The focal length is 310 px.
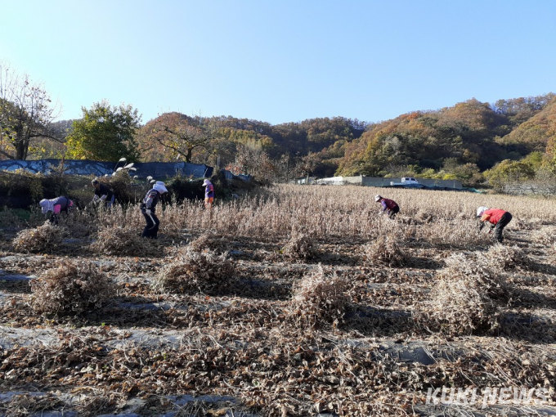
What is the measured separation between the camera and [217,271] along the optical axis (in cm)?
450

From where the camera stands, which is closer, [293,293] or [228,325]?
[228,325]

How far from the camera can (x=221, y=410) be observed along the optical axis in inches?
93.1

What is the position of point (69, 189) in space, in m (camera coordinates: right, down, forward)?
(-7.99, -0.73, 11.88)

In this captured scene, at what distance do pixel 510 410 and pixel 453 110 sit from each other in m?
89.8

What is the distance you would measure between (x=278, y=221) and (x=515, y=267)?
5.09 metres

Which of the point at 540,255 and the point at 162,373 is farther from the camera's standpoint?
the point at 540,255

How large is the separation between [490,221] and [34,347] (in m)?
9.31

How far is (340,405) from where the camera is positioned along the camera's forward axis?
2.41 m

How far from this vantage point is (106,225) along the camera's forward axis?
320 inches

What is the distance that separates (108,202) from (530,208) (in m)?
18.9

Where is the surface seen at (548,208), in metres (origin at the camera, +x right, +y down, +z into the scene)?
(13.45, 0.02, 15.47)

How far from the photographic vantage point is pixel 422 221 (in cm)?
1077

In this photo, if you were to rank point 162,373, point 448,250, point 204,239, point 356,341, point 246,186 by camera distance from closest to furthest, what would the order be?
point 162,373 < point 356,341 < point 204,239 < point 448,250 < point 246,186

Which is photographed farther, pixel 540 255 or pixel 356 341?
pixel 540 255

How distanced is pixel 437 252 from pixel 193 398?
19.7ft

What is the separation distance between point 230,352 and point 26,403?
156cm

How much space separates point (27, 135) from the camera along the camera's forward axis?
1675cm

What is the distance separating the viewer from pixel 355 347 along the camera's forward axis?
3.10 meters

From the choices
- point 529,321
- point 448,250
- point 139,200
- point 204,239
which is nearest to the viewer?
point 529,321

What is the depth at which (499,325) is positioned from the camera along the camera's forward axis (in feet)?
11.4

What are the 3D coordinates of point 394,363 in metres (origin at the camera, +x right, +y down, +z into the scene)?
(1.11, 1.47, 2.96)

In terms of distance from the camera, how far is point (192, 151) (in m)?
26.5
